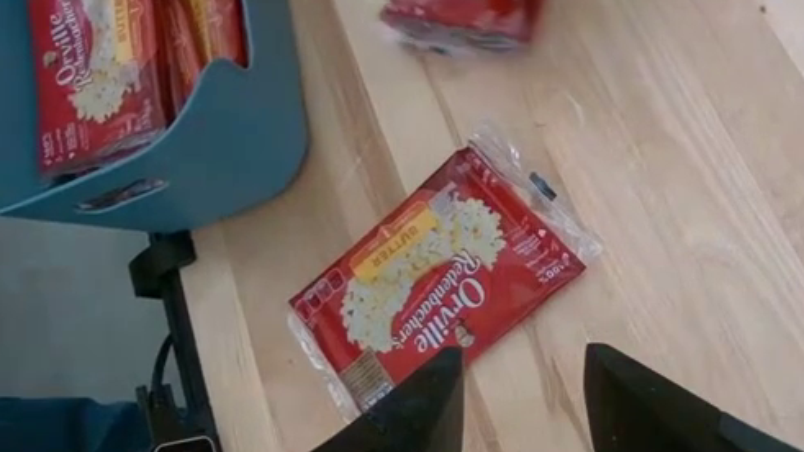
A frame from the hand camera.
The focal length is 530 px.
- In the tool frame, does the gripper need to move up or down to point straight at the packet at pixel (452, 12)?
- up
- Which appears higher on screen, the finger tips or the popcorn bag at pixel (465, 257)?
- the popcorn bag at pixel (465, 257)
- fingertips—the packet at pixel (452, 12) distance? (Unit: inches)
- ~11.7 inches
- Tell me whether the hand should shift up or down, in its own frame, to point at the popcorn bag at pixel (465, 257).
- down
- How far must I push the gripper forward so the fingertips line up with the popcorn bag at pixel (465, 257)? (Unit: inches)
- ~7.8 inches
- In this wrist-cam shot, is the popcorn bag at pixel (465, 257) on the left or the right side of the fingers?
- left
